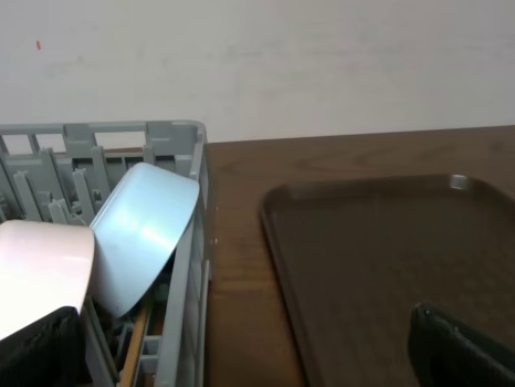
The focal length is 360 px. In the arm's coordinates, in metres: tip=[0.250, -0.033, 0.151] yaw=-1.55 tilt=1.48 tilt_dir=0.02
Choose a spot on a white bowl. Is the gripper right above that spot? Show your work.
White bowl: at (137, 226)
Spot straight below the gripper: below the image
Offset right in the image ≈ -0.065 m
Offset up in the image ≈ 0.121 m
Image right, in the arm's axes = (cos(yaw), sin(yaw)) = (cos(-1.55), sin(-1.55)) = (0.021, -1.000)
Image up, in the arm's axes = (-sin(yaw), cos(yaw)) = (1.000, 0.021)
Move = offset right × image right + offset up × image up = -0.065 × (0.021, -1.000) + 0.121 × (1.000, 0.021) = (0.120, 0.068) m
Goal = tip + move = (0.250, -0.033) + (0.120, 0.068) = (0.370, 0.035) m
Distance to move = √(0.120² + 0.068²) = 0.138 m
Lined up (within 0.02 m)? 0.138 ≥ 0.02, so no
